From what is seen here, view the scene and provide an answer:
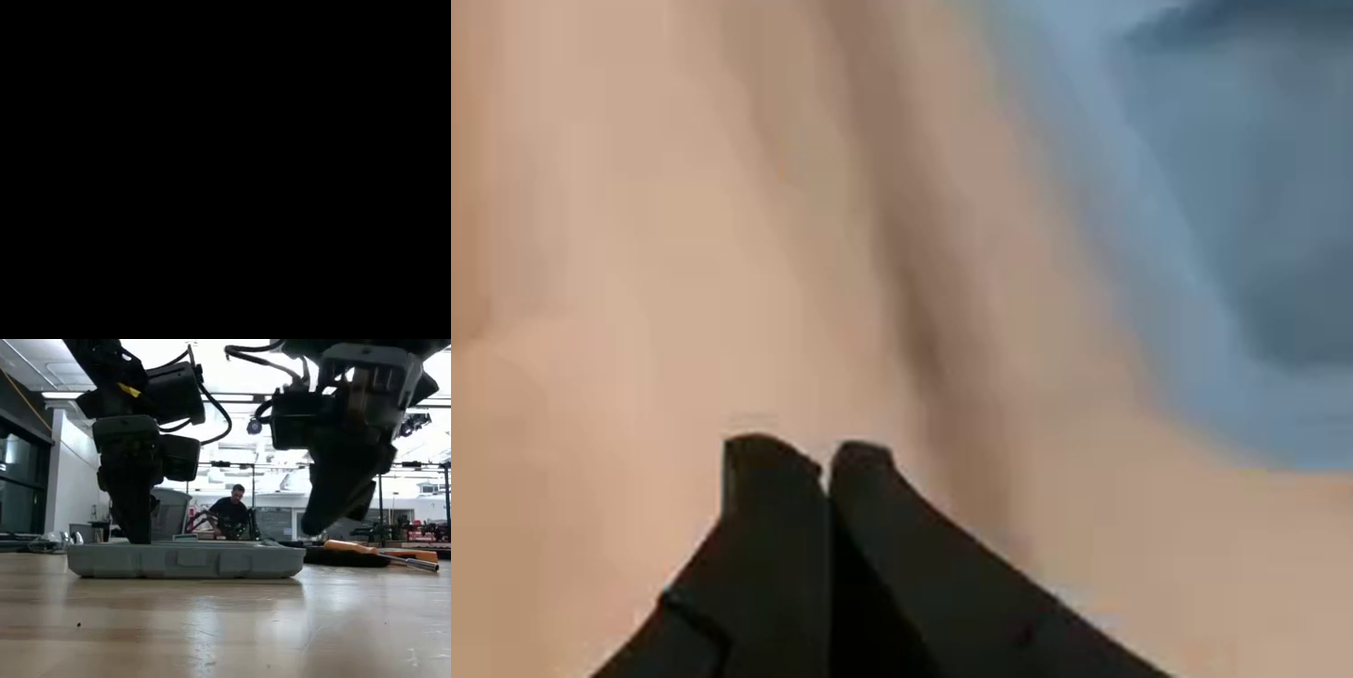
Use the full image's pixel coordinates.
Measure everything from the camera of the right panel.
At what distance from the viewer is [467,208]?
17.1 cm

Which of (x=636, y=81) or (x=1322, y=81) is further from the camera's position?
(x=636, y=81)

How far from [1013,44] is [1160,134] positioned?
0.02 meters

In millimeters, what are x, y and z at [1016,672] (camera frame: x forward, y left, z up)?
(67, -6, -18)

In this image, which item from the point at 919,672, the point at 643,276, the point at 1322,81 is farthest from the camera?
the point at 643,276

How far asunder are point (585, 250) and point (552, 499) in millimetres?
36

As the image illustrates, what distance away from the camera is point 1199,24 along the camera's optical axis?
0.14 m

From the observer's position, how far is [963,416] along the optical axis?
0.15 m

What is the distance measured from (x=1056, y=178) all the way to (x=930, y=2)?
1.10 inches

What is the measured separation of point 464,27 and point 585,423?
0.214 feet

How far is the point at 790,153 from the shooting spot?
154 mm

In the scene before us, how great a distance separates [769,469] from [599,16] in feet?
0.31

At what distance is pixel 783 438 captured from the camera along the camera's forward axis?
152 mm

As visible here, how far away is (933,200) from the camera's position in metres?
0.15

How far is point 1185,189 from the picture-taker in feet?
0.46

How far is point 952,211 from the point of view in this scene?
0.482 ft

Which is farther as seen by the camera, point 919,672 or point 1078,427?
point 1078,427

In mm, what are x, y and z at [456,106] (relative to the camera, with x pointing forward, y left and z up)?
(172, 69, 36)

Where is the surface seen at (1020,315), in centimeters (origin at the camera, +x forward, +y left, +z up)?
(14.4, -1.4, 0.3)

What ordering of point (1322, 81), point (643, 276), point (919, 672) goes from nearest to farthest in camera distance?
point (919, 672)
point (1322, 81)
point (643, 276)

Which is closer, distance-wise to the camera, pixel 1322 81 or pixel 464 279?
pixel 1322 81

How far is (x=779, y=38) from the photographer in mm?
155

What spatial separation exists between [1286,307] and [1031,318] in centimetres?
2.8
